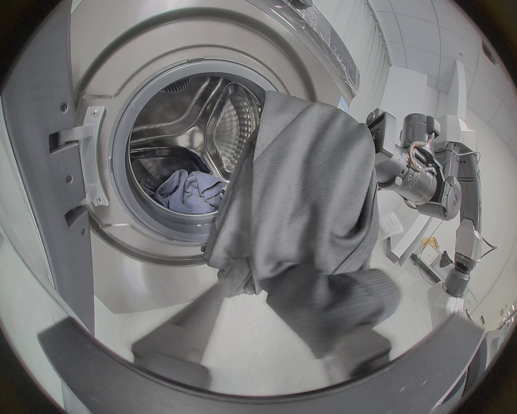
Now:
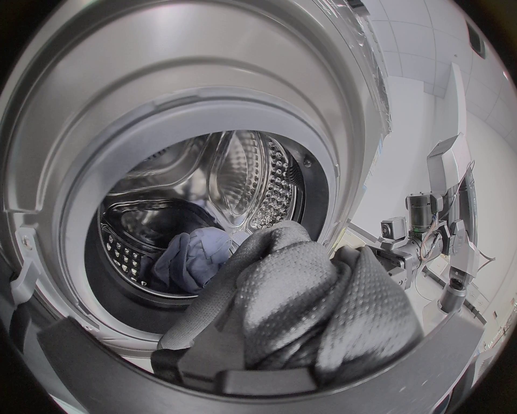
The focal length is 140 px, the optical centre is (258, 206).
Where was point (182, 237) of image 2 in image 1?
[182, 173]
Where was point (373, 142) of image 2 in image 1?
[331, 98]
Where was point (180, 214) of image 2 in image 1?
[181, 162]
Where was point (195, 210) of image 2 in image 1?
[194, 160]
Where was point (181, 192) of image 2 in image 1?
[184, 142]
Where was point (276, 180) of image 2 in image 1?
hidden
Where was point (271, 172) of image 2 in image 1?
hidden
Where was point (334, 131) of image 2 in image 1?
[285, 81]
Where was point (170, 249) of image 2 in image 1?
[172, 179]
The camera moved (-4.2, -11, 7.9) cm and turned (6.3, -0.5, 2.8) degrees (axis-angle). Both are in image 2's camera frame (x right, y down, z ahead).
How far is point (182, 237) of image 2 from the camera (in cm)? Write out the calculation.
Same point in image 1: (182, 173)
Lens distortion: too large to triangulate
Estimated depth ≈ 27.8 cm
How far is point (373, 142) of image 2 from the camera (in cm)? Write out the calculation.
Same point in image 1: (331, 98)
Lens distortion: too large to triangulate
Estimated depth ≈ 18.0 cm
